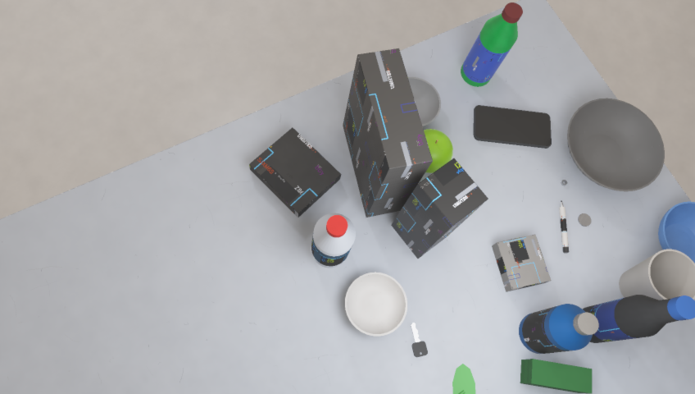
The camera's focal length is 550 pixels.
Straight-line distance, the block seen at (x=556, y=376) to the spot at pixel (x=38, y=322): seventy-nine centimetres.
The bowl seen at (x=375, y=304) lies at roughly eighty-nine centimetres from the camera.
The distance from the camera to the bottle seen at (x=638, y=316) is seventy-seven centimetres.
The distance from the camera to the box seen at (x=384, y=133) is seventy-four centimetres.
